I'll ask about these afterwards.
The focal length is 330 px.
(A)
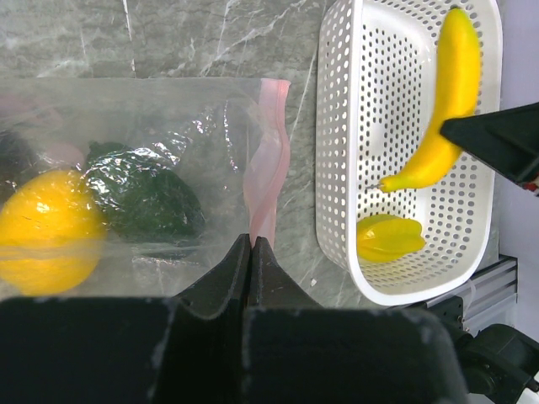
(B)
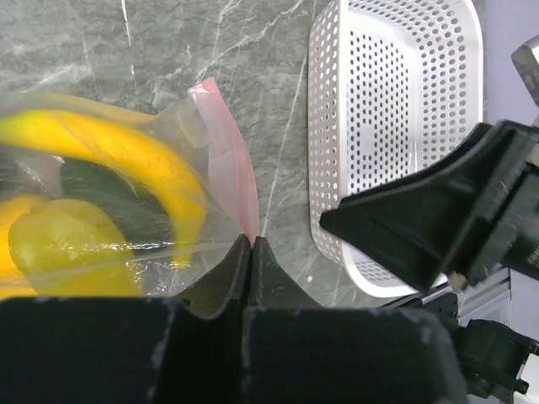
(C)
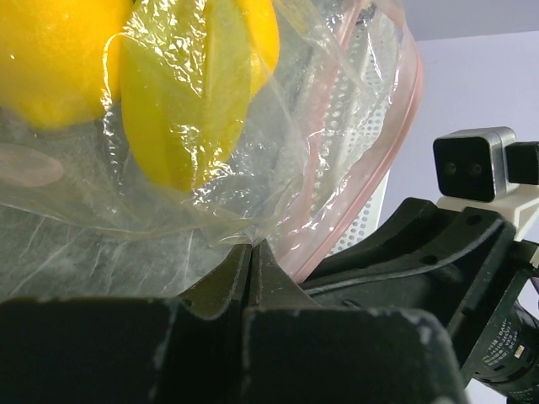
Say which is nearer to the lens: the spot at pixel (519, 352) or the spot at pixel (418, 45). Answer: spot at pixel (519, 352)
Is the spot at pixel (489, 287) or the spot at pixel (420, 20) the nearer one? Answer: spot at pixel (489, 287)
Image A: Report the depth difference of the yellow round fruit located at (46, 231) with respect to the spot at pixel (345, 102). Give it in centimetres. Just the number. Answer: -9.5
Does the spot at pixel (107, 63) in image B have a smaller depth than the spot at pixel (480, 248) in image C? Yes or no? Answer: no
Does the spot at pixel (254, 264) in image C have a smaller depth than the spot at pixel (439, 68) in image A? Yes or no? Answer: yes
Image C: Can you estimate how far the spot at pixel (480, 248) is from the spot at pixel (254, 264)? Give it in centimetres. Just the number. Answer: 12.1
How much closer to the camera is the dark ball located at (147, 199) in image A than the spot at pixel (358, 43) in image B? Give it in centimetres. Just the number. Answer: 15.5
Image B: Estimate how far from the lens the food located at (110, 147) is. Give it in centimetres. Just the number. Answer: 27.3
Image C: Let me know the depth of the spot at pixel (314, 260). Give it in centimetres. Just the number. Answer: 16.9
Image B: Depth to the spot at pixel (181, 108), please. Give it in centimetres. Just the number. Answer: 31.5
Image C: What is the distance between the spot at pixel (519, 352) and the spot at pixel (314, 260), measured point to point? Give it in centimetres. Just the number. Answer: 12.9
